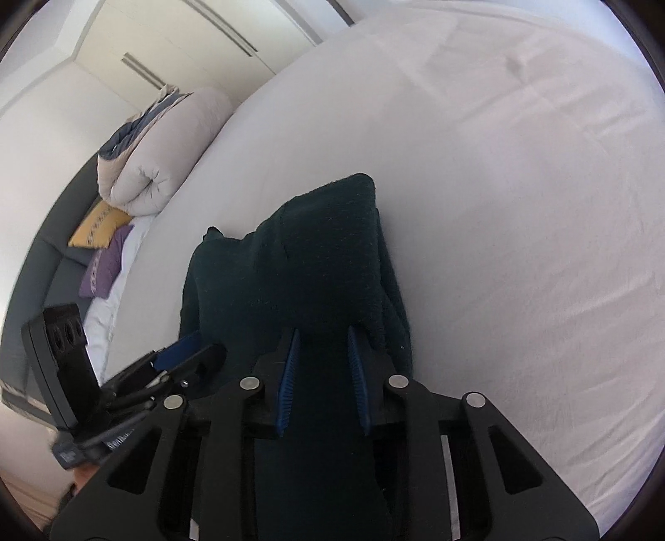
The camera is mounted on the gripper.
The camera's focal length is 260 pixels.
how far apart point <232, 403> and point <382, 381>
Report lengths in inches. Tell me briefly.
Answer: In the real scene, point <232, 403> and point <382, 381> are separated by 2.0 in, point to point.
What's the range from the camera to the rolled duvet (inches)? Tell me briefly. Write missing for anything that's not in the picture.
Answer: The rolled duvet sits 30.7 in from the camera.
